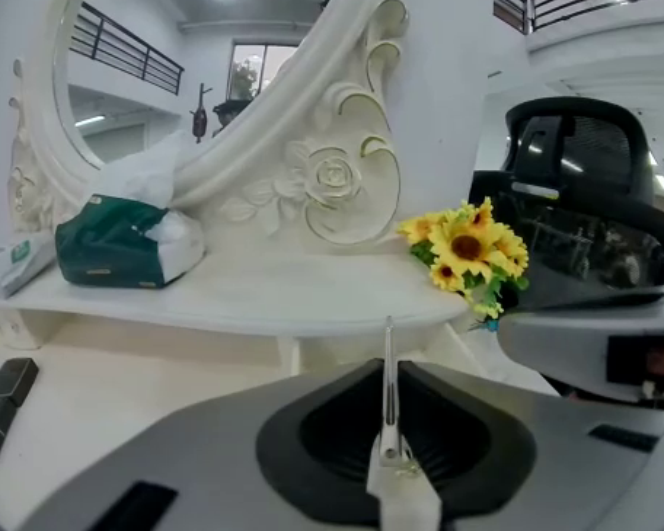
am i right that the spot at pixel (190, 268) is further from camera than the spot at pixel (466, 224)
yes
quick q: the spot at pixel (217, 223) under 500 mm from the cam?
yes
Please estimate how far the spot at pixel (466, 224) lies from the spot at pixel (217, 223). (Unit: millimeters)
281
